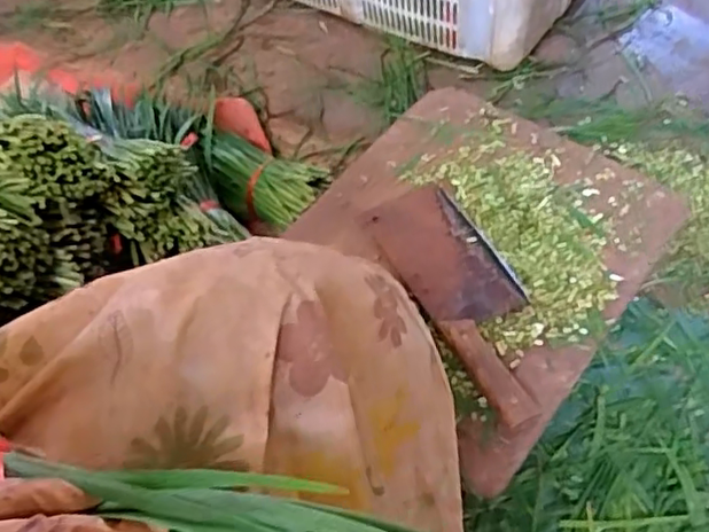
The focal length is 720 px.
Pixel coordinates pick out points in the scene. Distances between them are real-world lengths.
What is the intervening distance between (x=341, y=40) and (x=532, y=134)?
49.6 cm

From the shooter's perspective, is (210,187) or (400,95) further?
(400,95)

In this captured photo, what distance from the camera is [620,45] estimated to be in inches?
47.30

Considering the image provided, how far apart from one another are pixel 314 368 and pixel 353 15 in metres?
0.962

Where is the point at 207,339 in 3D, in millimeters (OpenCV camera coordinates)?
(-76, 38, 374)

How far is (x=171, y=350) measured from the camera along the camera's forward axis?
0.373 metres

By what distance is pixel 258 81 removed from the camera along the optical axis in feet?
3.875

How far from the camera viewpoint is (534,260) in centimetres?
73.4

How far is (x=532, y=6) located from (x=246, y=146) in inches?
19.40

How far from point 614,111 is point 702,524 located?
62.7cm

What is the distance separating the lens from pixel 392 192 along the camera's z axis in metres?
0.804

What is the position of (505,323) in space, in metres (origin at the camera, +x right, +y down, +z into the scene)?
(0.144, 0.055, 0.694)

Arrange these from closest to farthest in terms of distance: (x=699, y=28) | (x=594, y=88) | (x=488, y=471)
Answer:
(x=488, y=471)
(x=594, y=88)
(x=699, y=28)

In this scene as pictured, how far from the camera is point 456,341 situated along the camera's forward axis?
660mm

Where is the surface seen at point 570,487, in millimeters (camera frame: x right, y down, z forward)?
(222, 228, 746)

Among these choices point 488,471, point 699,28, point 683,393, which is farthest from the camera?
point 699,28

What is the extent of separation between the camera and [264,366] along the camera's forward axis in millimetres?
373

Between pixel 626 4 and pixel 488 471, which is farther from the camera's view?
pixel 626 4

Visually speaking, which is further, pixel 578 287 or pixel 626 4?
pixel 626 4

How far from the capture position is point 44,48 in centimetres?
125.3

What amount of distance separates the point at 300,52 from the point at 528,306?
71.2 centimetres

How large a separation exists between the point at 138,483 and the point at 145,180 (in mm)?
519

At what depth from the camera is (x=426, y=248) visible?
2.428 feet
